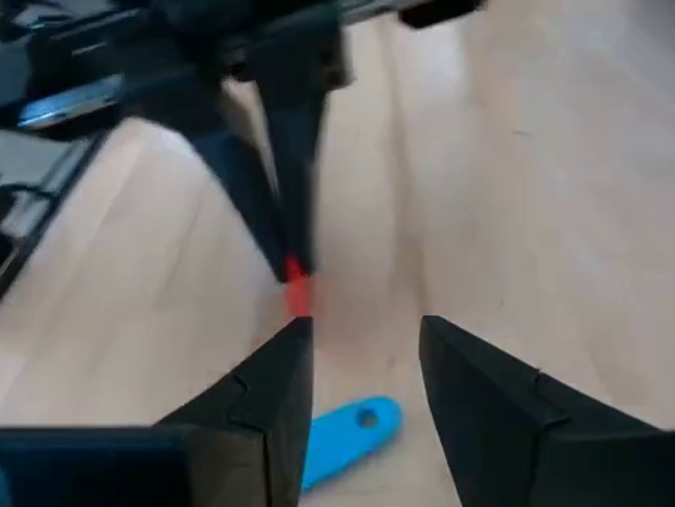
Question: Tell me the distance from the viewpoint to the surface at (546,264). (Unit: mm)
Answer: 171mm from the camera.

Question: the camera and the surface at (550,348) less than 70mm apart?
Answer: Nope.

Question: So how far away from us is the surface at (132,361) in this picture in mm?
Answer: Estimated at 190mm.

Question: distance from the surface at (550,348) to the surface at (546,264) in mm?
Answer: That's roughly 36mm.

